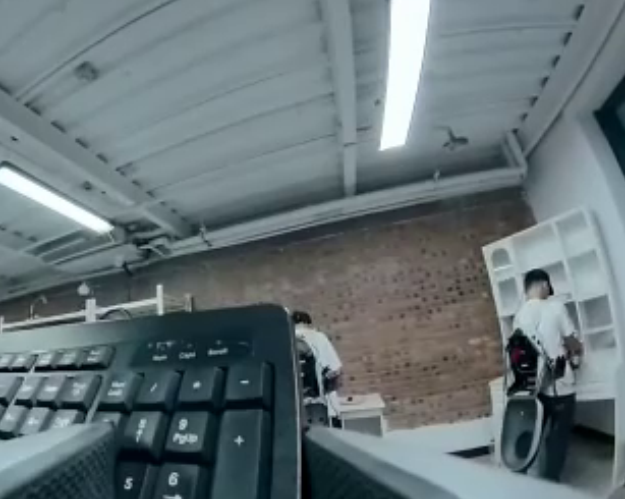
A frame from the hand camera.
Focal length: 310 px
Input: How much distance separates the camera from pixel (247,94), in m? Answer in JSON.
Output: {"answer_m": 1.972}
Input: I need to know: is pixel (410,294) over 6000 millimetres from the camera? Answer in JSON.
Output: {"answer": false}
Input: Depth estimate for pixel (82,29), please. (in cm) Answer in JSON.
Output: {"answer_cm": 112.7}
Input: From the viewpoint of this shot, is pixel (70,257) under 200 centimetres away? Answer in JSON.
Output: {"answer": false}
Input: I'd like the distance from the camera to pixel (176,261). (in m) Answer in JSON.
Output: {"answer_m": 3.498}
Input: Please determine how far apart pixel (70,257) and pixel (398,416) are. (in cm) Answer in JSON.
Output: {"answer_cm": 407.8}
